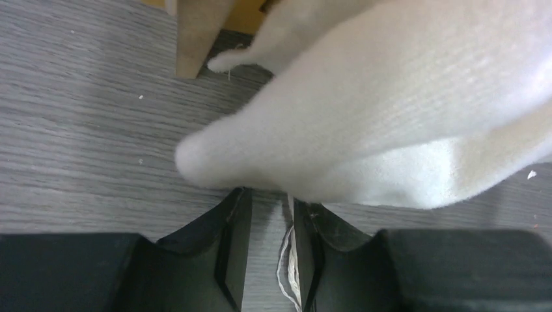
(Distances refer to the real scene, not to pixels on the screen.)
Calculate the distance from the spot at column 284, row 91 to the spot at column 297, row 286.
5.8in.

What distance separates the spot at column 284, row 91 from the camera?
1.8in.

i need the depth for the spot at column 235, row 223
3.8in.

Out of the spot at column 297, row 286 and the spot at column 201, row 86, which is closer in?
The spot at column 201, row 86.

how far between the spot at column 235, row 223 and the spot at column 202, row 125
2.5in.

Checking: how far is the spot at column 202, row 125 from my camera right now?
5.6in.

